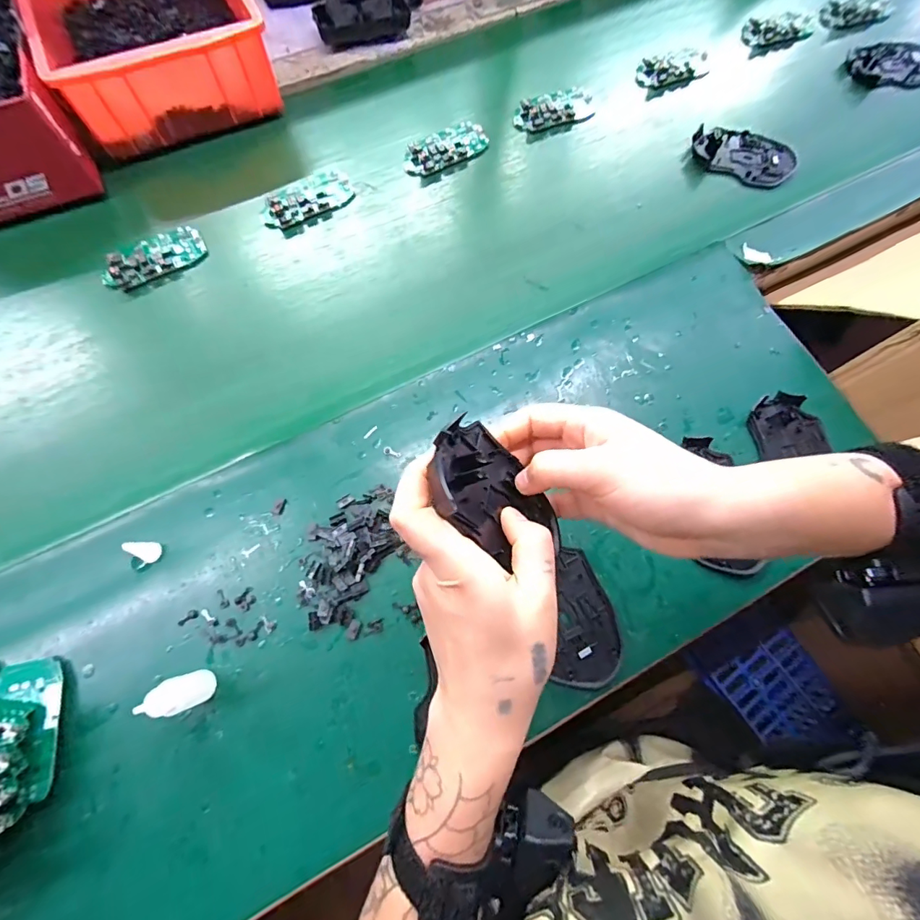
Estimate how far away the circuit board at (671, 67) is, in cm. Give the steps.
Edge pixels: (635, 78), (707, 62)
True size ≈ 8.9 cm
Apparent size = sqrt((707 - 635)^2 + (78 - 62)^2) = 74 px
Focal length ≈ 450 px
Depth = focal length * true size / apparent size = 450 * 8.9 / 74 = 54.1 cm
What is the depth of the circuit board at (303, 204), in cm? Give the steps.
Edge pixels: (263, 222), (353, 186)
True size ≈ 10.0 cm
Apparent size = sqrt((353 - 263)^2 + (222 - 186)^2) = 97 px
Depth = focal length * true size / apparent size = 450 * 10.0 / 97 = 46.4 cm
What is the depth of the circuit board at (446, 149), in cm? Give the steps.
Edge pixels: (404, 167), (485, 133)
True size ≈ 9.7 cm
Apparent size = sqrt((485 - 404)^2 + (167 - 133)^2) = 88 px
Depth = focal length * true size / apparent size = 450 * 9.7 / 88 = 49.6 cm
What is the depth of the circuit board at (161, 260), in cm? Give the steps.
Edge pixels: (103, 281), (204, 239)
True size ≈ 10.7 cm
Apparent size = sqrt((204 - 103)^2 + (281 - 239)^2) = 109 px
Depth = focal length * true size / apparent size = 450 * 10.7 / 109 = 44.2 cm
